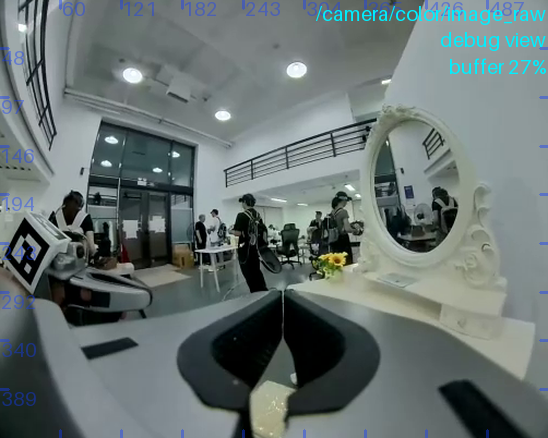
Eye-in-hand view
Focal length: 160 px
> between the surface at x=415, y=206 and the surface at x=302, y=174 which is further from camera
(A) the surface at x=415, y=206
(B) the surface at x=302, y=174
B
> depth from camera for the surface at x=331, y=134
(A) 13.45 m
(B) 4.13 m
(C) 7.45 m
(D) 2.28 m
B
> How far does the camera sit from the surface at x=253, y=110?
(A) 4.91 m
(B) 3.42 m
A
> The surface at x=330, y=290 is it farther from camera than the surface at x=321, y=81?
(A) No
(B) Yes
A
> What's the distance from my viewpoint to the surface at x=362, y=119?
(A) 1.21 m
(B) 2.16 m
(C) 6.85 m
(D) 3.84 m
D
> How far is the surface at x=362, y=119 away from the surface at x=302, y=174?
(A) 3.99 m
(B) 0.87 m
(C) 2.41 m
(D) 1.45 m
C
